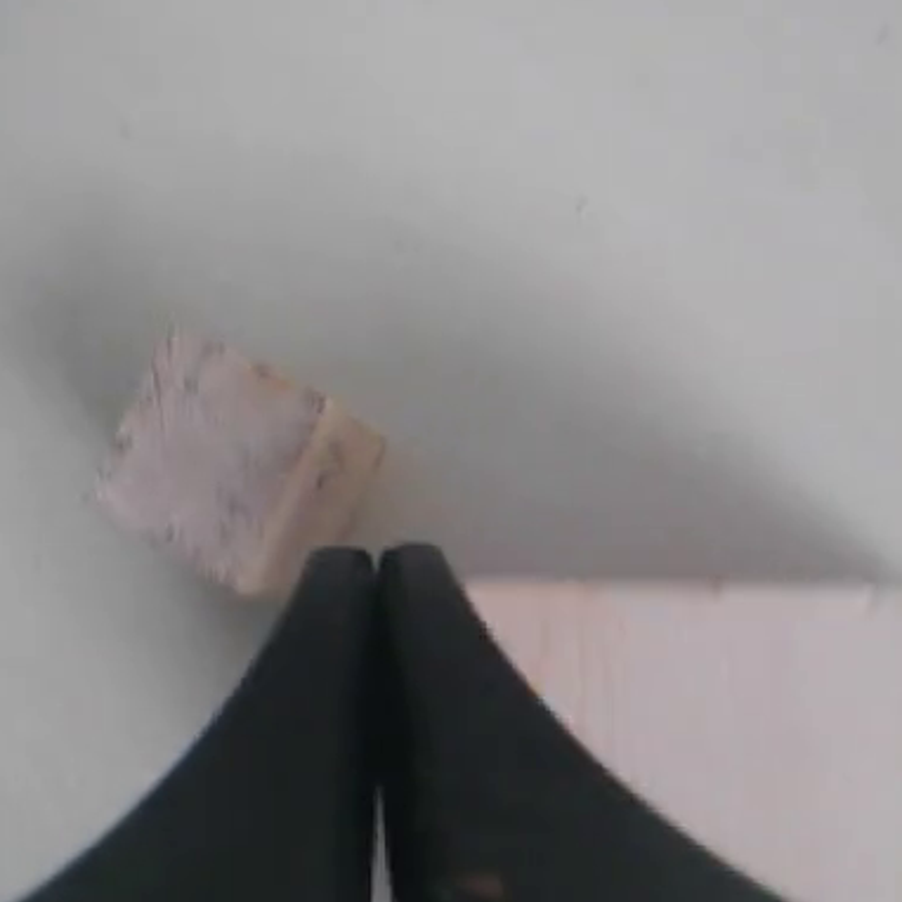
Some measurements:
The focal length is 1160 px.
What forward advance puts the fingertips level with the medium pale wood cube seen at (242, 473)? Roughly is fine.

10 cm

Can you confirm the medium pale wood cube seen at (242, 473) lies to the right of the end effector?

Nope

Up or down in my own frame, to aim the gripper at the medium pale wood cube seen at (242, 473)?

Down

